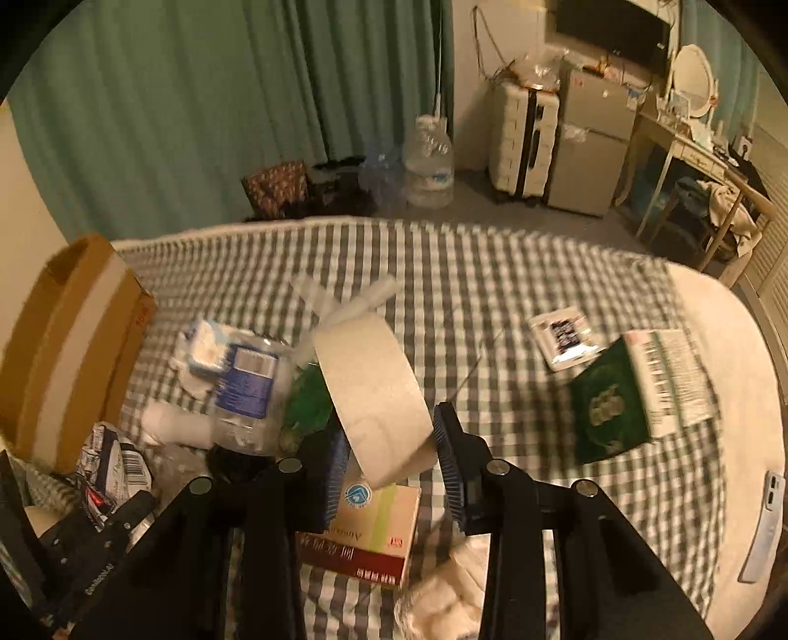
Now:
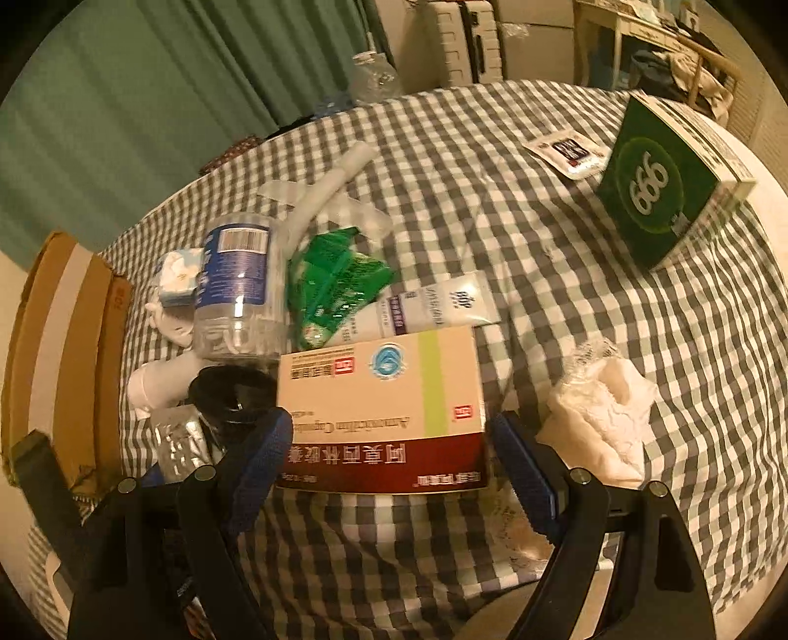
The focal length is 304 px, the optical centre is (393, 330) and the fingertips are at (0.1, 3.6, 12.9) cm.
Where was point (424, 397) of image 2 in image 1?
[375, 526]
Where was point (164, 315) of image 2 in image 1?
[188, 373]
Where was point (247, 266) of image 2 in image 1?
[256, 387]
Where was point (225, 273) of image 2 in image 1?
[238, 389]
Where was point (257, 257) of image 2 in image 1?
[264, 381]
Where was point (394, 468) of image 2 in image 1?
[343, 560]
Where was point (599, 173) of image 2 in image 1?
[580, 365]
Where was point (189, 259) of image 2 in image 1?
[219, 337]
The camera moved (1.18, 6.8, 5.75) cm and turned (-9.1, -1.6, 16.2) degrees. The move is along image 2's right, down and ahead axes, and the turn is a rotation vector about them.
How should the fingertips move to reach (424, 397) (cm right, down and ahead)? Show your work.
Match in image 1: (375, 526)
Lens distortion: too large to triangulate
Depth by eye ≈ 12.7 cm
Right of the camera = (x - centre x) * depth / focal length = (424 - 393) * 12.7 / 304 = 1.3 cm
Down from the camera = (y - centre y) * depth / focal length = (397 - 330) * 12.7 / 304 = 2.8 cm
Offset = (right, down, depth) - fingertips = (1.3, 2.8, 12.7) - (0.1, 3.6, 12.9) = (1.2, -0.8, -0.2) cm
Would closing now pinch that exact spot? yes
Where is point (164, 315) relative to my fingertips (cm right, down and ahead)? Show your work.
Match in image 1: (188, 373)
Lens distortion: too large to triangulate
Depth by eye ≈ 21.0 cm
Right of the camera ≈ -20.0 cm
Down from the camera ≈ -1.3 cm
Offset = (right, down, depth) - fingertips = (-20.0, -1.3, 21.0) - (0.1, 3.6, 12.9) = (-20.1, -4.9, 8.1) cm
Would closing now pinch that exact spot? no
